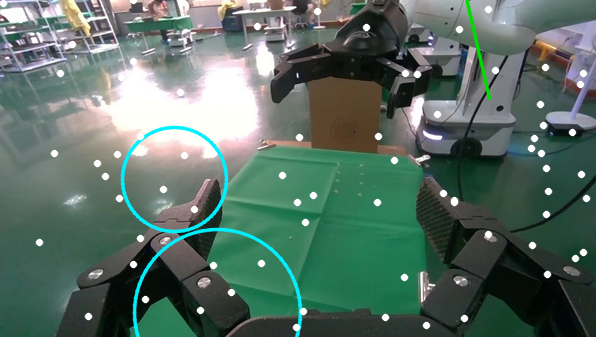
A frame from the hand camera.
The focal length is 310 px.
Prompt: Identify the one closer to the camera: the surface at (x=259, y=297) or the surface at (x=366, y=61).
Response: the surface at (x=366, y=61)

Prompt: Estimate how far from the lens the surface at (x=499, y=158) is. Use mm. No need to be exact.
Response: approximately 1800 millimetres

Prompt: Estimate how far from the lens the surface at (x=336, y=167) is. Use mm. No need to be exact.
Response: approximately 981 millimetres

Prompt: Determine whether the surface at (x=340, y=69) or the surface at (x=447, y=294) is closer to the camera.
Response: the surface at (x=447, y=294)

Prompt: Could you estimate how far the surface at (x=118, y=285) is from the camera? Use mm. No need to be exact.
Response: approximately 94 millimetres

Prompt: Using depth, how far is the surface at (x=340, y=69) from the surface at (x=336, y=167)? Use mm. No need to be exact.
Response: approximately 670 millimetres

